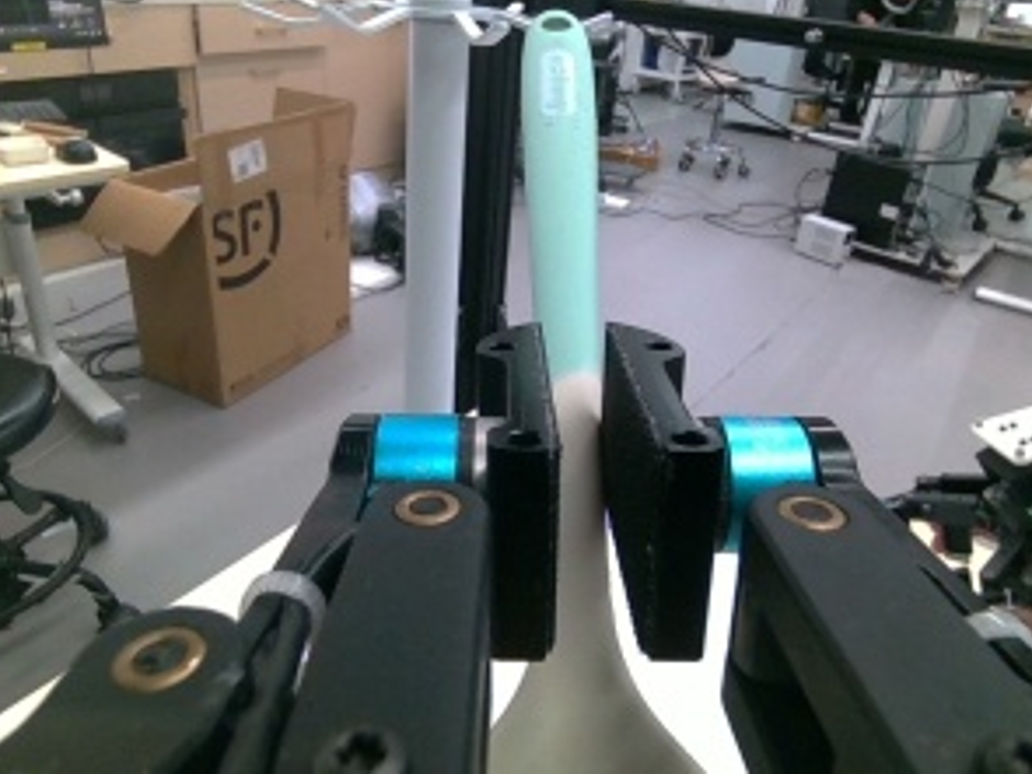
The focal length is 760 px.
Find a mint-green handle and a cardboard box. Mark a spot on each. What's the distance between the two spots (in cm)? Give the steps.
Mint-green handle: pixel (557, 110), depth ≈ 13.1 cm
Cardboard box: pixel (236, 257), depth ≈ 176.4 cm
Gap across the image ≈ 65.2 cm
Depth gap = 176.4 - 13.1 = 163.3 cm
Distance = sqrt(gap across the image^2 + depth gap^2) = sqrt(65.2^2 + 163.3^2) = 175.8 cm
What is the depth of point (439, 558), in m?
0.064
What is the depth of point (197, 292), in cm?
174.1
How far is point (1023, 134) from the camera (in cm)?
357.1
